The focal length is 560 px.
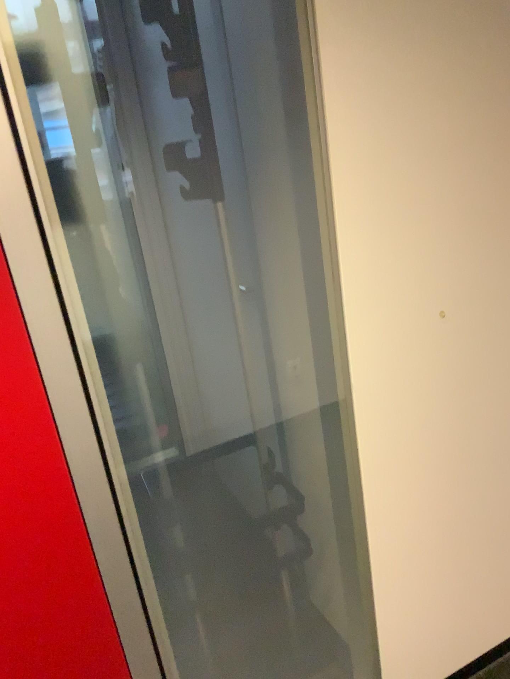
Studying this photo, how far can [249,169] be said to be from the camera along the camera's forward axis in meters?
1.36

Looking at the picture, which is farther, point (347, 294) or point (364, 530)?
point (364, 530)

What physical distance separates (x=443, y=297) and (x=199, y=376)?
1459mm

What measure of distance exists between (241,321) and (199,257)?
448 millimetres

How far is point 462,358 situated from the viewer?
1.21 meters

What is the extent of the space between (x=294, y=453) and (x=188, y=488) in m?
1.14

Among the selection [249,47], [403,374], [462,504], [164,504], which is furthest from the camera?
[164,504]

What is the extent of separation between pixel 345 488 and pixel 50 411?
0.64m

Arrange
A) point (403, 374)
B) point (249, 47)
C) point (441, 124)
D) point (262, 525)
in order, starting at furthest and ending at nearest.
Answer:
point (262, 525), point (249, 47), point (403, 374), point (441, 124)

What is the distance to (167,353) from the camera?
267 cm

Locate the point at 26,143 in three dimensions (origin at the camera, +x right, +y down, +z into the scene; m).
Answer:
(-0.30, -0.25, 0.75)

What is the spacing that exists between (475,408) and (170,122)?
1.41 metres

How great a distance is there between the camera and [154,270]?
98.5 inches

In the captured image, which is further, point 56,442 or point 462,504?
point 462,504

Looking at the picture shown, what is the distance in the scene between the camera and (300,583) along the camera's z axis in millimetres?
1933

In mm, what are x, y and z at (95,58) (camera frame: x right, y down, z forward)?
(-647, -1121, 2305)

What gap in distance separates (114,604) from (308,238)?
28.9 inches

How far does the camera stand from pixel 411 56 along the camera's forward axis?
98cm

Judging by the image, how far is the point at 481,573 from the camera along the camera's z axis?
1413mm

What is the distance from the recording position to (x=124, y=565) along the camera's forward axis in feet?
3.18

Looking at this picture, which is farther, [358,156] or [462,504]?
[462,504]

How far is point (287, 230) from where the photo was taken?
1289mm

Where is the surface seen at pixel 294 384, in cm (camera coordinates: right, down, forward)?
(11, 14, 146)
